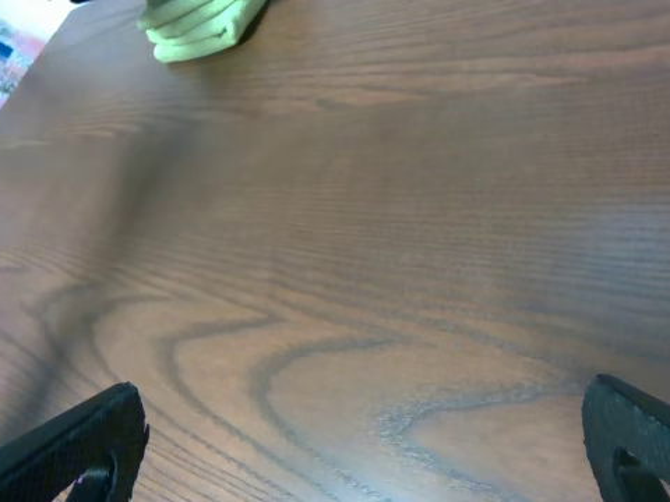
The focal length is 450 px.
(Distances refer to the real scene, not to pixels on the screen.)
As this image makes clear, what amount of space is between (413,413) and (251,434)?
0.337 ft

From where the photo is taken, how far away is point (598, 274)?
214 millimetres

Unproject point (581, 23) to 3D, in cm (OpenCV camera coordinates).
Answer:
(16.0, -14.8, 28.3)

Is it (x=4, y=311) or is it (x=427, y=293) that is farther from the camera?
(x=4, y=311)

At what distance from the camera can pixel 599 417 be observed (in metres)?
0.084

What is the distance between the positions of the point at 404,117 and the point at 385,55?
0.076 m

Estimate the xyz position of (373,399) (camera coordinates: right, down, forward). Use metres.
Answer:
(0.021, 0.080, 0.243)

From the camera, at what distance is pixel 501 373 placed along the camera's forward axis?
0.217m

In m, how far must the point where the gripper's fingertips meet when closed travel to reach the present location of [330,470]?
0.165

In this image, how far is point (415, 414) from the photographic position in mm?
229

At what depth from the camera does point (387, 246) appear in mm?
283

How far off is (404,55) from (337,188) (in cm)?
12.6

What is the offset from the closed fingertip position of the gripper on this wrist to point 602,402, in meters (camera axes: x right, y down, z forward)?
(0.047, -0.006, -0.012)

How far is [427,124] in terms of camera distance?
1.017 ft

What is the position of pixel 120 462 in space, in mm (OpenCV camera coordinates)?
(-43, 42, 92)

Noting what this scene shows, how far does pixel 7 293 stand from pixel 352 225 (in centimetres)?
42.4

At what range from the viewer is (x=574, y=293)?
0.707ft

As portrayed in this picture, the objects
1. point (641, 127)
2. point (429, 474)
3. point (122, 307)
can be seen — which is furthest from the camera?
point (122, 307)

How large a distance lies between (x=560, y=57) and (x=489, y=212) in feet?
0.383

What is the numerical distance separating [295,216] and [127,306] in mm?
170

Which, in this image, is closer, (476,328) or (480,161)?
(476,328)

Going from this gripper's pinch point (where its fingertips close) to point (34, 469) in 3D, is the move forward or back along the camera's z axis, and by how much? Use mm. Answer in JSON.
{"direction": "back", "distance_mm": 24}

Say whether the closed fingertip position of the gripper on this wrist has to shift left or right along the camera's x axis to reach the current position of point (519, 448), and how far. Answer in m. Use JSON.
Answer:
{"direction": "right", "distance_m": 0.079}

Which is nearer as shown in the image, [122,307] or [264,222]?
[264,222]

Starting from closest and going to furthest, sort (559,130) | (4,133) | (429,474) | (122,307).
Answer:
(429,474) → (559,130) → (122,307) → (4,133)

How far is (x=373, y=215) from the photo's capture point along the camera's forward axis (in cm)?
29.9

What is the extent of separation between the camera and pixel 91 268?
441mm
